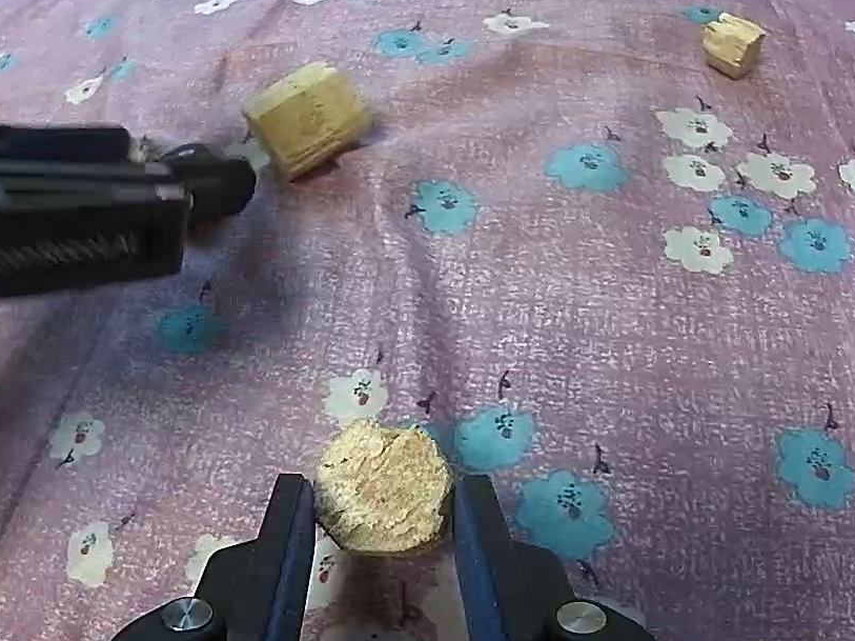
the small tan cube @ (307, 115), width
Approx. 35 millimetres.
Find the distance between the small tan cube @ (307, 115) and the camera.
Approx. 200 millimetres.
